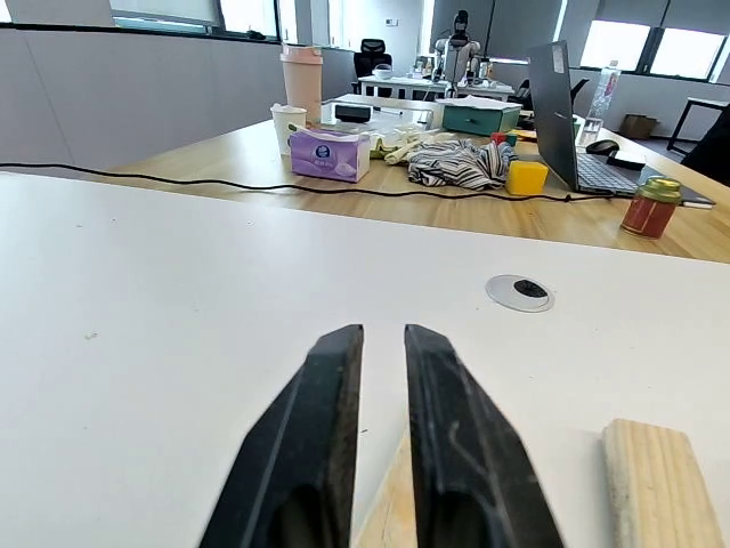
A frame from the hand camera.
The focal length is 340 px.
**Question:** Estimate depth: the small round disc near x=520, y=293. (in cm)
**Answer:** Maybe 32 cm.

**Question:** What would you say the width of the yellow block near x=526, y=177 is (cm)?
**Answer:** Around 6 cm, I'd say.

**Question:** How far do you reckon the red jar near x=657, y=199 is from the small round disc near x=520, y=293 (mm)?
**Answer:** It comes to 308 mm.

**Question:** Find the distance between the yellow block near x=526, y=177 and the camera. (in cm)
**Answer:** The yellow block near x=526, y=177 sits about 60 cm away.

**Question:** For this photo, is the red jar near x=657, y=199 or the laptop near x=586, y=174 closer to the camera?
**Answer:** The red jar is closer.

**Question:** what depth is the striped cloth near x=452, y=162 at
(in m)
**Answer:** The depth is 0.62 m.

